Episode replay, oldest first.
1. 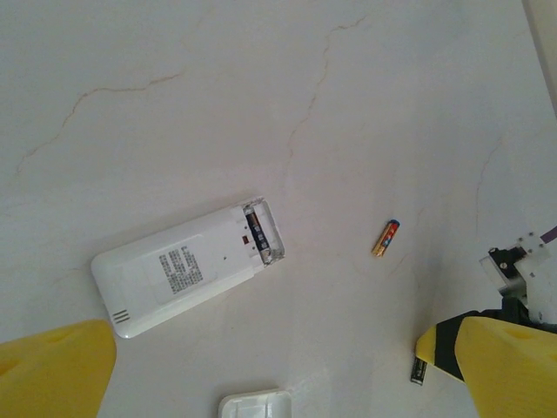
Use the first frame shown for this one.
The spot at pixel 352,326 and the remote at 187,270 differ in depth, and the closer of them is the remote at 187,270.
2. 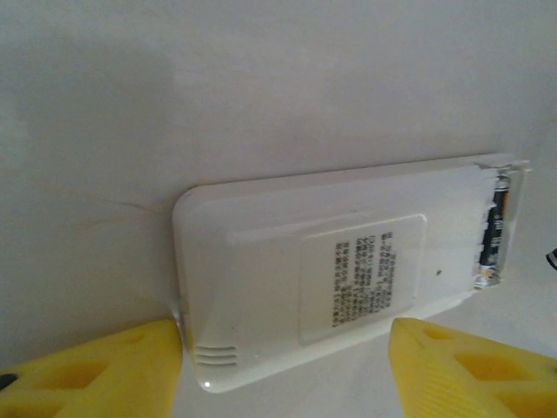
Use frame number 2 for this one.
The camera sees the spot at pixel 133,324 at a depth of 0.085 metres.
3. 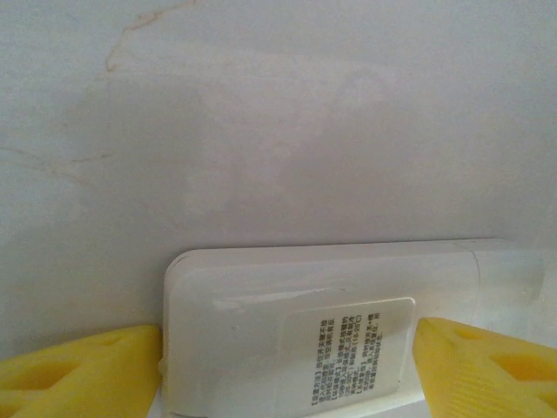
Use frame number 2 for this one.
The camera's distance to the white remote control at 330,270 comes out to 0.086 metres.
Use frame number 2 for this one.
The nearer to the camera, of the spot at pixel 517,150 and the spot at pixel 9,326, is the spot at pixel 9,326.
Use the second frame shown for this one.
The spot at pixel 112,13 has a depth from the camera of 0.066 metres.
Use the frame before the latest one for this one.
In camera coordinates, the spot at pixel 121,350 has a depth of 0.073 metres.
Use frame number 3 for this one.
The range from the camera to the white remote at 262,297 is 0.080 metres.
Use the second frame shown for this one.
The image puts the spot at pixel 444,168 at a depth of 0.104 metres.
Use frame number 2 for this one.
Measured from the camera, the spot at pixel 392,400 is 0.145 metres away.
